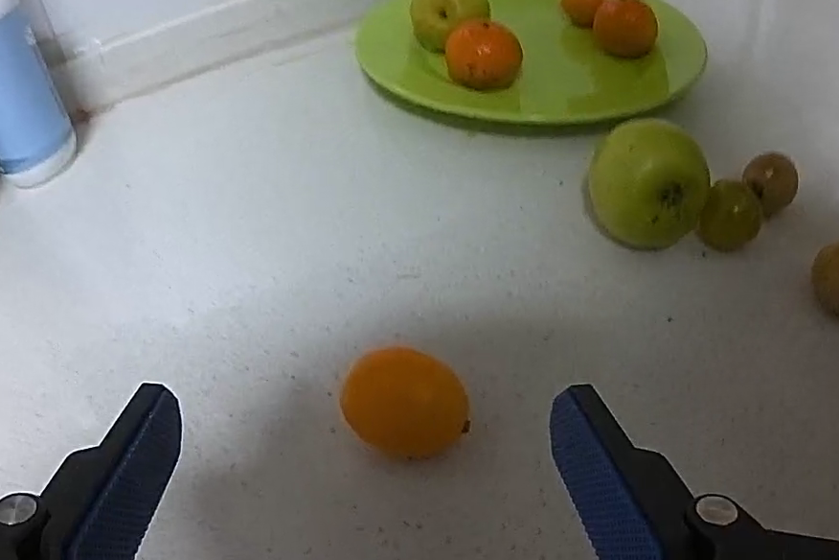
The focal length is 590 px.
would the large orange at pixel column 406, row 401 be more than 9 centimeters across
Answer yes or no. No.
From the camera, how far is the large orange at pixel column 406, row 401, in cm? 16
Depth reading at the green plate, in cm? 31
